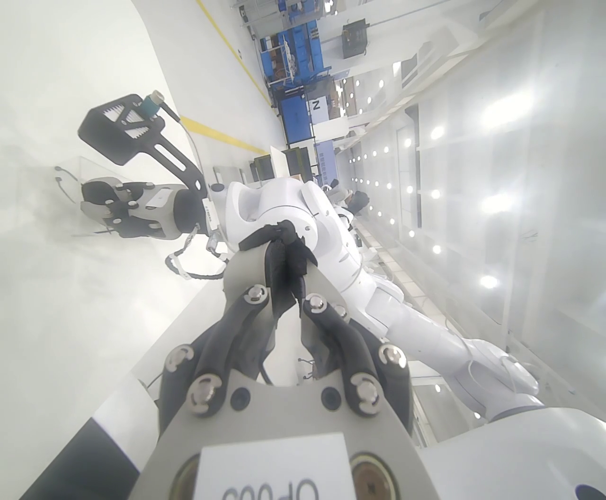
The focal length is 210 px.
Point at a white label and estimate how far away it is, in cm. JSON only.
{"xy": [270, 466], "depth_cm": 4.8}
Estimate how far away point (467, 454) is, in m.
0.285
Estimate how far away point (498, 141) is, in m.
3.586
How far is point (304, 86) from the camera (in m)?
5.017
